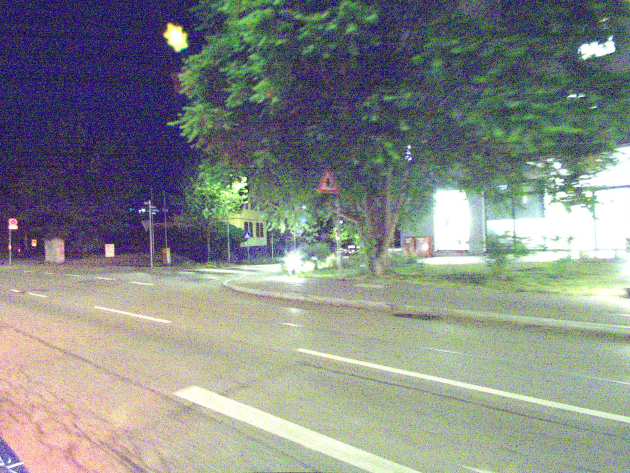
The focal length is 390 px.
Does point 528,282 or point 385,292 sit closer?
point 385,292

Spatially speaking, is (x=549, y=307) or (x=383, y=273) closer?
(x=549, y=307)

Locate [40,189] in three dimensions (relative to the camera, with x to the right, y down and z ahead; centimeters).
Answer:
(-1804, -298, 2490)

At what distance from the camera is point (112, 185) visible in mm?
28354

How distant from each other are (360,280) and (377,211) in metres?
2.24

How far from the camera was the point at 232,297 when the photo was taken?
10442 mm

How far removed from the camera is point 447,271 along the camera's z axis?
1418 centimetres

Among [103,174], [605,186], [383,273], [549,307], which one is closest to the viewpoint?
[549,307]

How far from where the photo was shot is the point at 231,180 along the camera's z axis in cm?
1274

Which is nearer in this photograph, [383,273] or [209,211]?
[383,273]

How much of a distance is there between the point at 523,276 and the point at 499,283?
1.39m

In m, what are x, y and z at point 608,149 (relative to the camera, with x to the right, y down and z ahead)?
(7.27, -2.08, 10.14)

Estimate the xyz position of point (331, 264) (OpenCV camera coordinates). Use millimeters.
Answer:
(874, 1466, 21202)

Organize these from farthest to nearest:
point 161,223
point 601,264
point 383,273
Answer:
point 161,223 → point 601,264 → point 383,273

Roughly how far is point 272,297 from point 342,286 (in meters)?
1.89

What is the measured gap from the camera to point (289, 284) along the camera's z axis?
38.2 feet

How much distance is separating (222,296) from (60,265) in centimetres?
2170

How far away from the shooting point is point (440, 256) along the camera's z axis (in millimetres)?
23080

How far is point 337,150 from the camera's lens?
11.2m

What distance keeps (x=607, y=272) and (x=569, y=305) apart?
586cm

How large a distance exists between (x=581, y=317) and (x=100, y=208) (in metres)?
28.6

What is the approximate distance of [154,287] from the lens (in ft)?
41.8

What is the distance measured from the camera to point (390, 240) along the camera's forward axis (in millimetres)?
11612
